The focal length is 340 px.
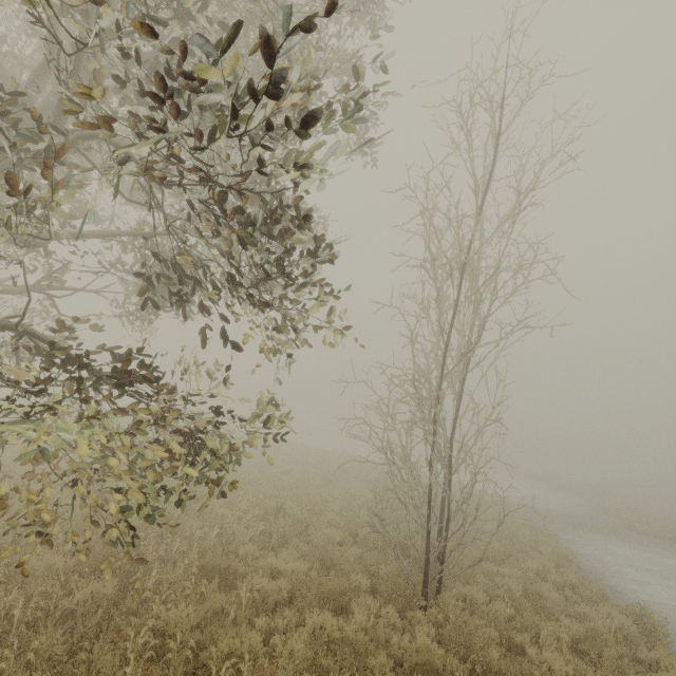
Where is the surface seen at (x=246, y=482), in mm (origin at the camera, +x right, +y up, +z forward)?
(-3818, -6025, 14125)

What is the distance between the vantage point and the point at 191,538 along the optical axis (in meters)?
7.46

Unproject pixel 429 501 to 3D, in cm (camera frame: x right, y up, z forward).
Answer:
(191, -342, 708)

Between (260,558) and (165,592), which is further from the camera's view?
(260,558)

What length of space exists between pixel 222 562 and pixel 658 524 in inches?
1309

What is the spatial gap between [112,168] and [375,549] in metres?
10.8

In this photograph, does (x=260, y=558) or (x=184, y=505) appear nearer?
(x=184, y=505)

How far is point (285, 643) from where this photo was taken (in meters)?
4.96

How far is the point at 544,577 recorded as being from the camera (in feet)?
33.9

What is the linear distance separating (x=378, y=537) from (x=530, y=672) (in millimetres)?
5546

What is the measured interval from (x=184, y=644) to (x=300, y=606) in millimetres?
2325

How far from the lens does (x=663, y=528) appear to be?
76.2 feet

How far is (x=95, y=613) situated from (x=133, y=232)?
6.75 m

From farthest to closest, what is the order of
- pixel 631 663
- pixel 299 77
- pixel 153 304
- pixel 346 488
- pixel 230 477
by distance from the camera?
pixel 346 488, pixel 230 477, pixel 631 663, pixel 153 304, pixel 299 77

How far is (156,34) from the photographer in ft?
5.42

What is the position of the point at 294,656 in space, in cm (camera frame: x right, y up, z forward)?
(-59, -431, 457)

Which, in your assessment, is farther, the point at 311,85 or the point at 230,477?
the point at 230,477

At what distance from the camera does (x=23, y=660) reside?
367 cm

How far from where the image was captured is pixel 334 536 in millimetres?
9469

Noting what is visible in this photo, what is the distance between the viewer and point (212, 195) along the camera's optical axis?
314 centimetres

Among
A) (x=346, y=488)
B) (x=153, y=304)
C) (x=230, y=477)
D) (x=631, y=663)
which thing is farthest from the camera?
(x=346, y=488)
